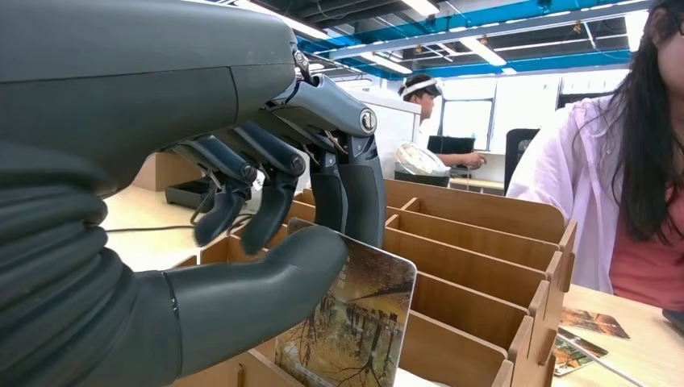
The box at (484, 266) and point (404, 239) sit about two inches from each other.
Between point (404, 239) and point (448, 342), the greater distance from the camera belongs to point (404, 239).
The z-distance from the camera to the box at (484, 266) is seven inches.
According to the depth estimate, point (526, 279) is seven inches from the camera.
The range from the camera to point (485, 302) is six inches.
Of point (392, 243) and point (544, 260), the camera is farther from point (392, 243).
